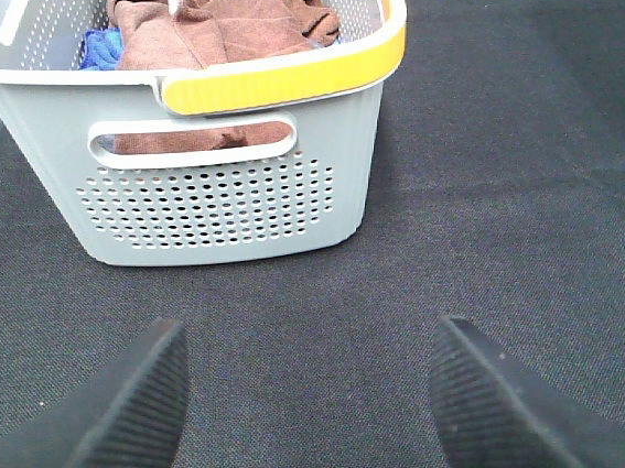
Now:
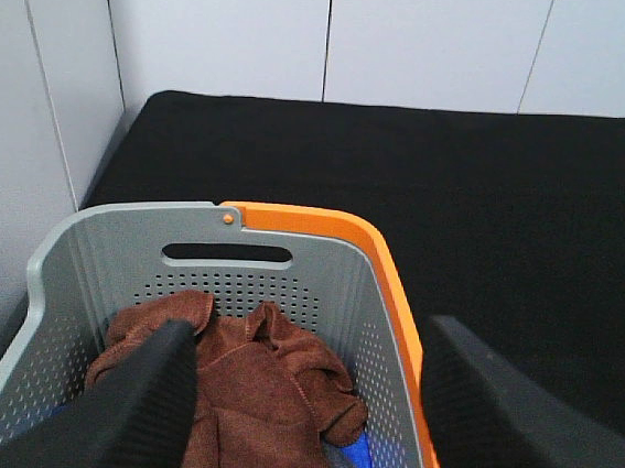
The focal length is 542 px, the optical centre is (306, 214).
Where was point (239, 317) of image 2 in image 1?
out of view
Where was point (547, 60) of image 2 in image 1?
out of view
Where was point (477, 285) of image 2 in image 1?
out of view
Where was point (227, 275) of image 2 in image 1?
out of view
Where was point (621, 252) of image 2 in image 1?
out of view
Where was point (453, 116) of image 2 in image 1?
out of view
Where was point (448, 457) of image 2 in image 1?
on the gripper
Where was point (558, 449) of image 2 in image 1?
on the gripper
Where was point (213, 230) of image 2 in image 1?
out of view
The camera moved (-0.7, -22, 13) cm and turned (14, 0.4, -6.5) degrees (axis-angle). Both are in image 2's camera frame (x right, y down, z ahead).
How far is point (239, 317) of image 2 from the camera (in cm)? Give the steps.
Same point in image 1: out of view, so can't triangulate
Depth by eye ≈ 51.4 cm
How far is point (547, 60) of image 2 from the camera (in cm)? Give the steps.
Same point in image 1: out of view, so can't triangulate
Depth by eye ≈ 103.1 cm
